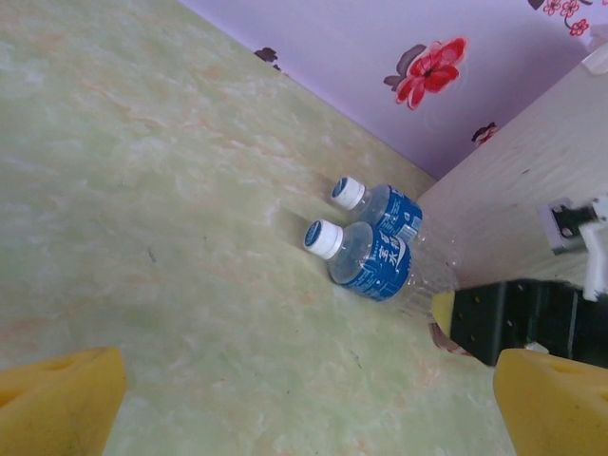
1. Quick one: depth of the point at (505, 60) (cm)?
51.9 centimeters.
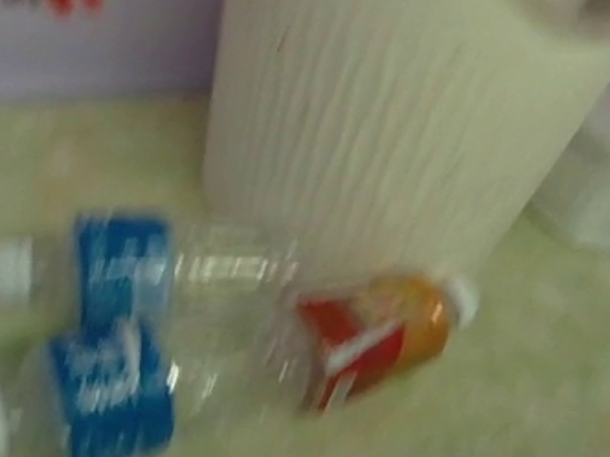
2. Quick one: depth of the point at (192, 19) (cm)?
59.9 centimeters.
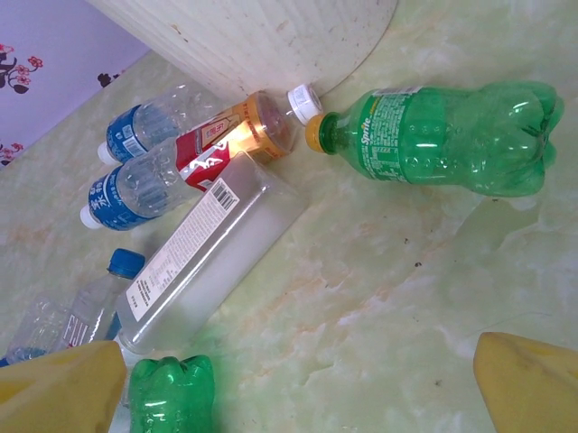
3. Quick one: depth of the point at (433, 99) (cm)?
19.8 centimeters.
